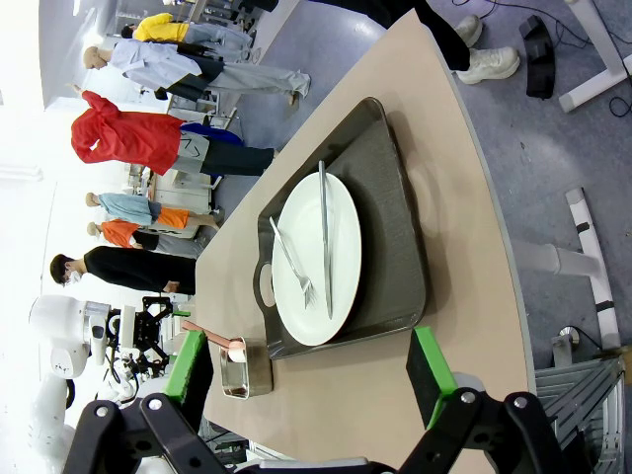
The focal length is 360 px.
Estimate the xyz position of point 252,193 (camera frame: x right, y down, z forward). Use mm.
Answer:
(-157, -124, 850)

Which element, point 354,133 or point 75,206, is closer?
point 354,133

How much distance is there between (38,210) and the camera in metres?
3.017

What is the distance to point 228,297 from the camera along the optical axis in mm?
933

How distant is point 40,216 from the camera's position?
3.025m

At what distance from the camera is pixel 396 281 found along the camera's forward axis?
398 mm

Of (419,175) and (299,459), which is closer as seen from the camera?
(419,175)

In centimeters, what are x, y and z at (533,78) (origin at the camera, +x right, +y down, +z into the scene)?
(73.5, -56.2, 96.7)

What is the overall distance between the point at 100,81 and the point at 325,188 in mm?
4280

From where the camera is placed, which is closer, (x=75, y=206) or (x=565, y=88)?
(x=565, y=88)

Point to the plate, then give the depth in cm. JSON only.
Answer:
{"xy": [316, 259], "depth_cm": 52.9}

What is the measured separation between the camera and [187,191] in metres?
4.062

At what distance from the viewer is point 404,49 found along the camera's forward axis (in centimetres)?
41.7

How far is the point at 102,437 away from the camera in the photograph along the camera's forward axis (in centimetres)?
7.6

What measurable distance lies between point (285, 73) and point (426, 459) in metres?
2.608

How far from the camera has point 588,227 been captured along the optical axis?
0.814 m

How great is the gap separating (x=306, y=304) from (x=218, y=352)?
566mm

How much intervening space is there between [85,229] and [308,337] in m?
3.754
